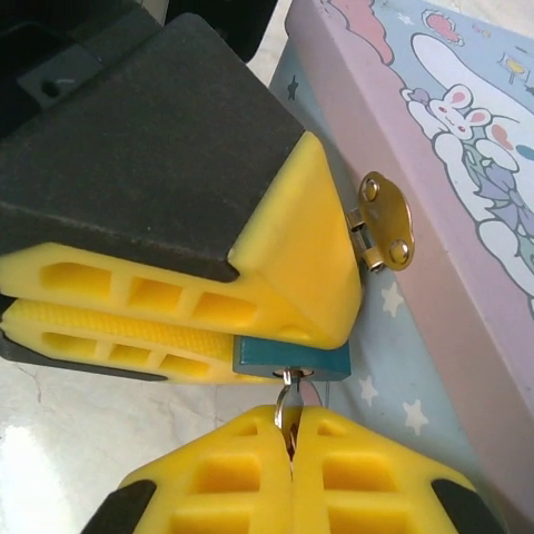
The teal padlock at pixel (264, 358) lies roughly 2 cm from the fingertips.
